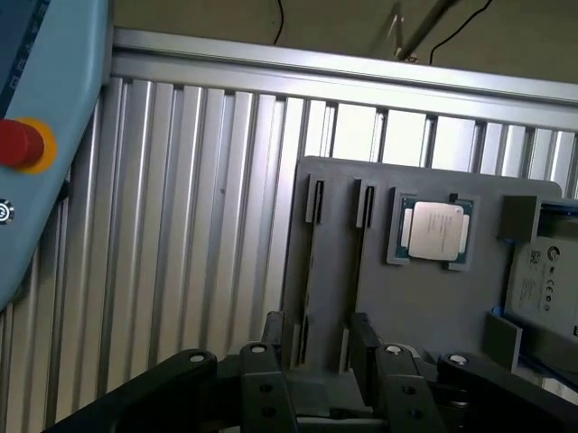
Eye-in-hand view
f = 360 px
Operator: depth of pixel column 17, row 94
Reply in plain English.
Robot: About 23.4 cm from the camera.
Operator: What's the depth of pixel column 377, row 224 in this frame? Reply in plain English.
Robot: I'd say 27.4 cm.
Operator: Give the depth of pixel column 234, row 205 relative to the camera. Reply in plain English.
Robot: I'd say 28.2 cm.
